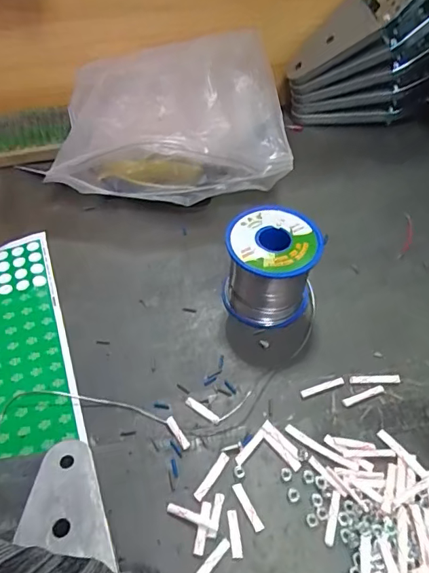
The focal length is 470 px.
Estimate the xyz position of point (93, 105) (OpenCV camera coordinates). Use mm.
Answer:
(-107, -160, 411)

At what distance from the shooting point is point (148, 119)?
1.333 ft

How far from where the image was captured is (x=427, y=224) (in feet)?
1.409

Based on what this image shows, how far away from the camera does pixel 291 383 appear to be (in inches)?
12.93

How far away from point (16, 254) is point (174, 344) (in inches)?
6.28

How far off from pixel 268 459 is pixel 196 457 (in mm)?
44

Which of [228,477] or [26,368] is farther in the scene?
[26,368]

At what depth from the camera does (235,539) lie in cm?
26.5

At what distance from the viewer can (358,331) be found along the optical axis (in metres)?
0.357

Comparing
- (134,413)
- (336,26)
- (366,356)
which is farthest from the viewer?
(336,26)

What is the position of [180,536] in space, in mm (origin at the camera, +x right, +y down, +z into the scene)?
(-19, 139, 266)

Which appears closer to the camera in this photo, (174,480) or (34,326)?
(174,480)

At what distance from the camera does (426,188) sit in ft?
1.522

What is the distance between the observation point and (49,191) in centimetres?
43.1

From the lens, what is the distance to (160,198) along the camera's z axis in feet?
1.376

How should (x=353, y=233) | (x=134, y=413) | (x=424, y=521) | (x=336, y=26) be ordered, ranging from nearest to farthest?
(x=424, y=521) → (x=134, y=413) → (x=353, y=233) → (x=336, y=26)

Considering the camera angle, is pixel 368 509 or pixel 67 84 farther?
pixel 67 84

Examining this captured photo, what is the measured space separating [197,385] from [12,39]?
359 millimetres

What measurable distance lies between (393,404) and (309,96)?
13.23 inches

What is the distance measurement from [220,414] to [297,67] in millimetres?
370

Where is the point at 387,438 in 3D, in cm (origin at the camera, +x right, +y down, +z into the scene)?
(10.9, 9.5, 30.4)

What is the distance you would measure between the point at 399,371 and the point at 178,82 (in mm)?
299

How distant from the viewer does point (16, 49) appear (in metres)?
0.434
